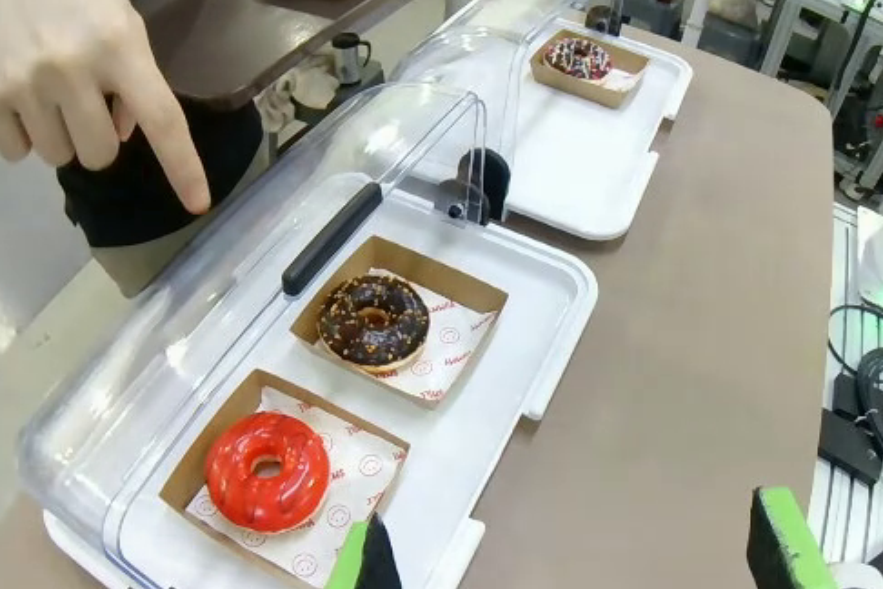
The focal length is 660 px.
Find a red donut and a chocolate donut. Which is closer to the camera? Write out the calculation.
Red donut: pixel (277, 502), depth ≈ 42.0 cm
Chocolate donut: pixel (373, 317), depth ≈ 53.7 cm
Compare the depths: 42.0 < 53.7
Answer: red donut
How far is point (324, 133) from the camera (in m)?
0.462
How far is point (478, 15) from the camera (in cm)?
59.9
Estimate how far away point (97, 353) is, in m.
0.323
